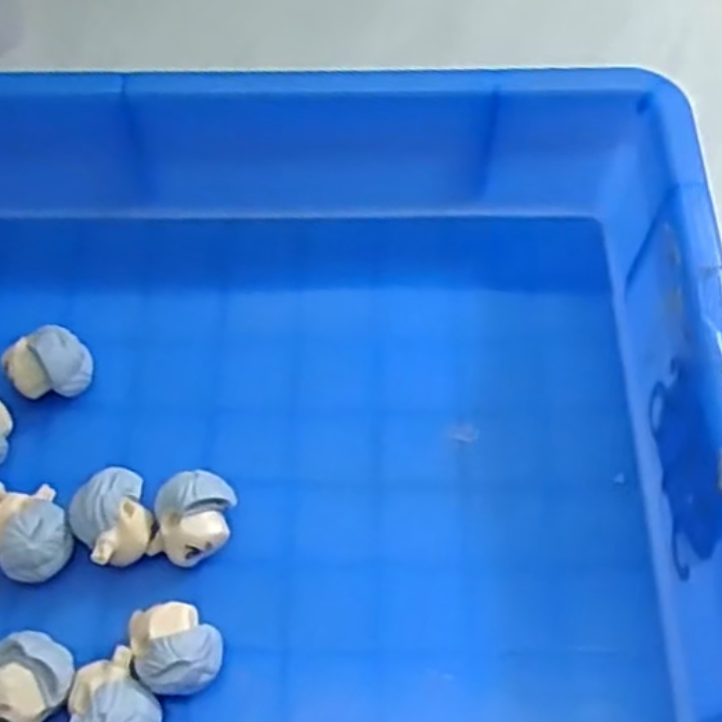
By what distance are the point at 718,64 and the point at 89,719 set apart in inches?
13.67

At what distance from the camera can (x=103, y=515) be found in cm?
27.1

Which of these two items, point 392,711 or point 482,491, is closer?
point 392,711

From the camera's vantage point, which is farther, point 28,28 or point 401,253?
point 28,28

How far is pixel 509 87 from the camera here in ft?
0.99

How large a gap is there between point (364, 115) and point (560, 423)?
125mm

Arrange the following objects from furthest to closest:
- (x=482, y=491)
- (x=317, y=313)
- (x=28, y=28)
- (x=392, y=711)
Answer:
(x=28, y=28)
(x=317, y=313)
(x=482, y=491)
(x=392, y=711)

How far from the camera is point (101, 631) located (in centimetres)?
27.5

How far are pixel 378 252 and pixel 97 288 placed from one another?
0.10 metres

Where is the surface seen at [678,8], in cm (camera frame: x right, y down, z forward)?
(14.2, -15.8, 41.3)

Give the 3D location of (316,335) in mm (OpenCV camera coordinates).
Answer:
(-16, -9, 330)

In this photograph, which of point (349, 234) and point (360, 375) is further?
point (349, 234)

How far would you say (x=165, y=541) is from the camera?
0.28m

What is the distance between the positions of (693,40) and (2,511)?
33.4cm

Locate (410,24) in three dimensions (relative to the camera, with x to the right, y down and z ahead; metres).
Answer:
(0.022, -0.151, 0.411)

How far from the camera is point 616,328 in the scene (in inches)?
12.78

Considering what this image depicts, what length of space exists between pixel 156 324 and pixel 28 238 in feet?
0.21

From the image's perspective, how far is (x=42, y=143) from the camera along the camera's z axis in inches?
12.87

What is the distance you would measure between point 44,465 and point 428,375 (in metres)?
0.13

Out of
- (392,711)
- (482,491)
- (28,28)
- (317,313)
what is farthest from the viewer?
(28,28)

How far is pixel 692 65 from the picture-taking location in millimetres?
389

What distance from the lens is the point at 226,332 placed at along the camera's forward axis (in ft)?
1.07

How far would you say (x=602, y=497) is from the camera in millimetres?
297
